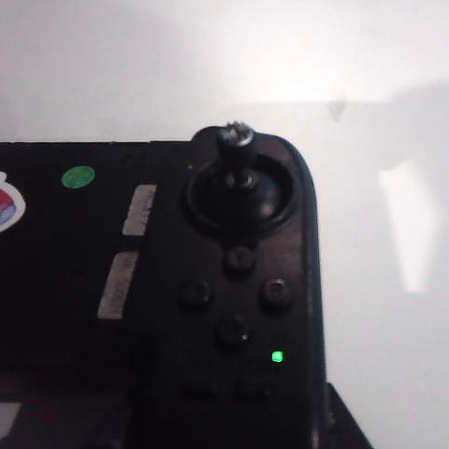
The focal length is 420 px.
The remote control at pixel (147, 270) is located 3 centimeters from the end effector's fingertips.
